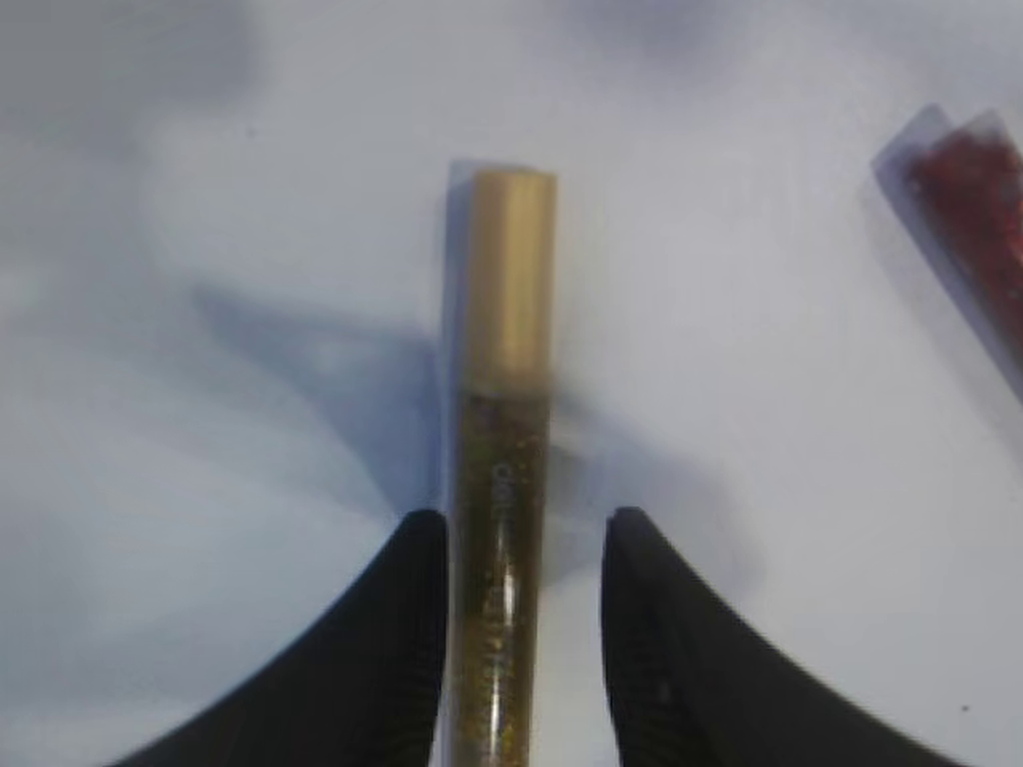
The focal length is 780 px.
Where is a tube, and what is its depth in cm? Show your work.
Location: (504, 414)
Edges: (456, 467), (546, 471)
Span in the image = √((546 − 456)² + (471 − 467)²) = 90 px
Physical span ≈ 1.4 cm
Distance = focal length × physical span / span in the image = 780 × 1.4 / 90 = 12.1 cm
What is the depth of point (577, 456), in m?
0.128
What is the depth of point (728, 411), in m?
0.129
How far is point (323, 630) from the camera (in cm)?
8.4
